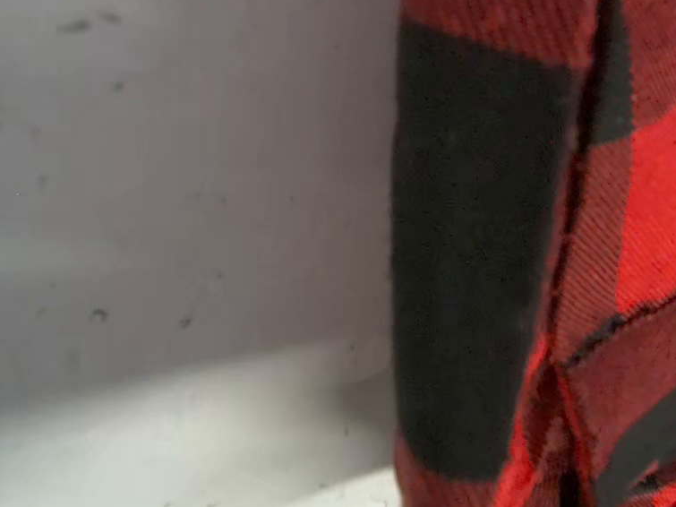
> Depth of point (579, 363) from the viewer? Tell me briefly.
About 10.0 centimetres.
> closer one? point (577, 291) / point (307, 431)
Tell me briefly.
I'd say point (577, 291).
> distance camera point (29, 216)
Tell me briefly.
9.0 centimetres.
